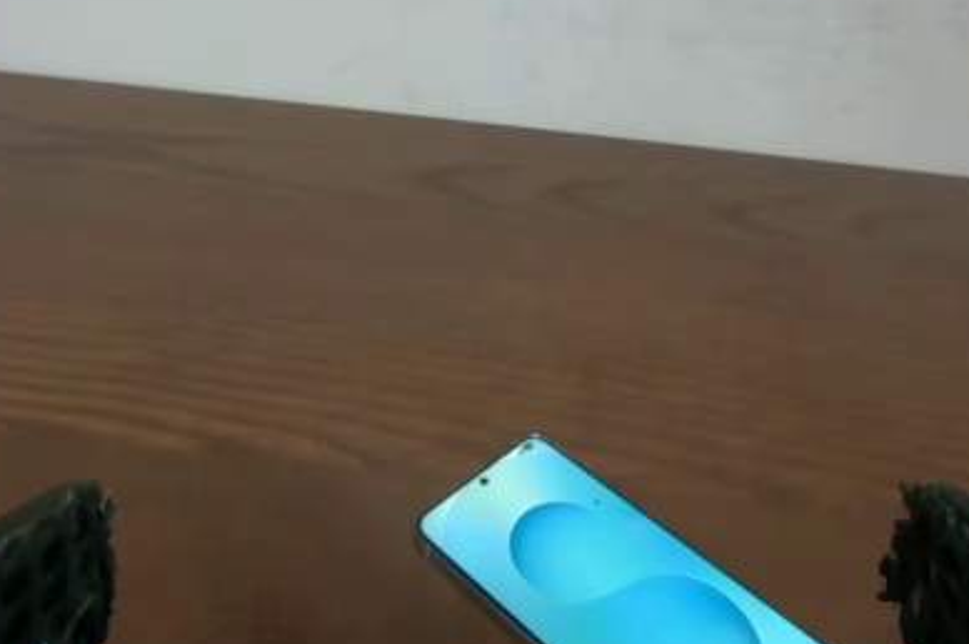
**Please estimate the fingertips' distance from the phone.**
195mm

